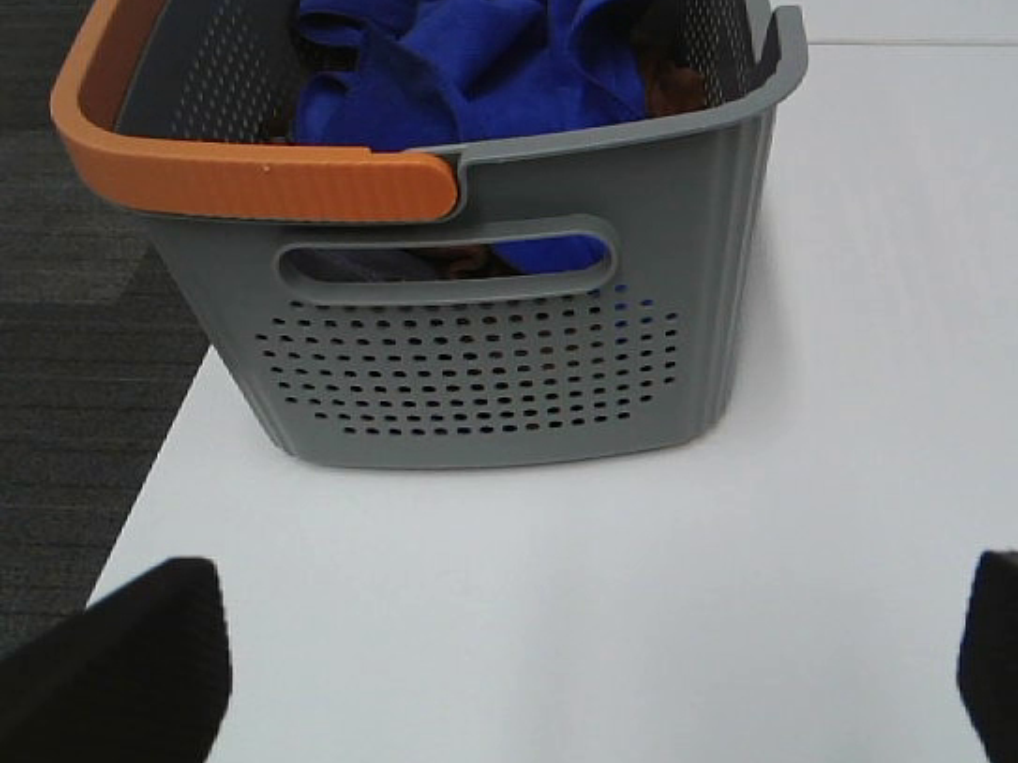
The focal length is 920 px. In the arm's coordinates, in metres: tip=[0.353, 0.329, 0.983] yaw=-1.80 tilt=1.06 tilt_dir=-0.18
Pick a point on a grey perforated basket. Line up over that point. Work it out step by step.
Grey perforated basket: pixel (509, 345)
Spot straight below the gripper: below the image
Error right in the image: about -0.044 m
Error up in the image: about 0.194 m
Image right, in the arm's axes = (cos(yaw), sin(yaw)) = (cos(-1.80), sin(-1.80)) = (-0.227, -0.974)
Image up, in the arm's axes = (-sin(yaw), cos(yaw)) = (0.974, -0.227)
Move = error right * image right + error up * image up = -0.044 * (-0.227, -0.974) + 0.194 * (0.974, -0.227) = (0.199, -0.001) m
Goal = tip + move = (0.353, 0.329) + (0.199, -0.001) = (0.552, 0.328) m
Length of the move = sqrt(0.199^2 + (-0.001)^2) = 0.199 m
Already lined up (within 0.02 m)? 0.199 >= 0.02, so no
